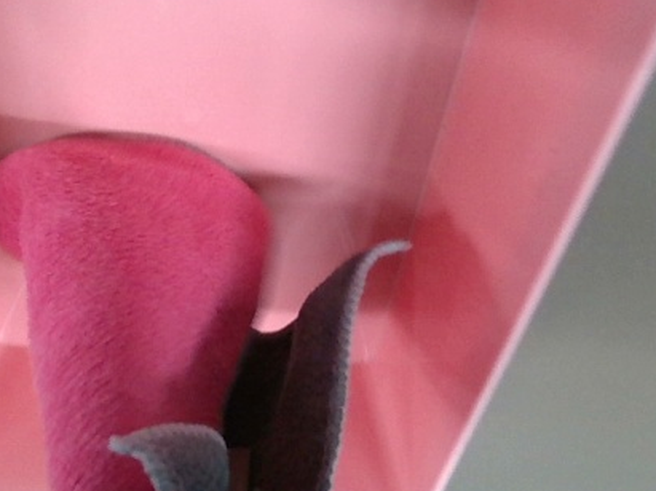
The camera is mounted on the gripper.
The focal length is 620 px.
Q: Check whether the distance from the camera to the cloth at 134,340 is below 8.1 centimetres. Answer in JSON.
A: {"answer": false}
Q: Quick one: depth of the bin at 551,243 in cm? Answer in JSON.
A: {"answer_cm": 19.1}
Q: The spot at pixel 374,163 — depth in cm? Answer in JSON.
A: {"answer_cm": 28.9}
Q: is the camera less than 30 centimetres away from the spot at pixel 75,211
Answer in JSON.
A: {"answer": true}
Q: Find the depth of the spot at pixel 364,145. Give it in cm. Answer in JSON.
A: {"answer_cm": 28.4}
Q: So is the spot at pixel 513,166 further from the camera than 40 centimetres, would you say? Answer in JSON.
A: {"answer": false}
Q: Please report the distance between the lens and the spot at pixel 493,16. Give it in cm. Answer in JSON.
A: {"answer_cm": 23.9}
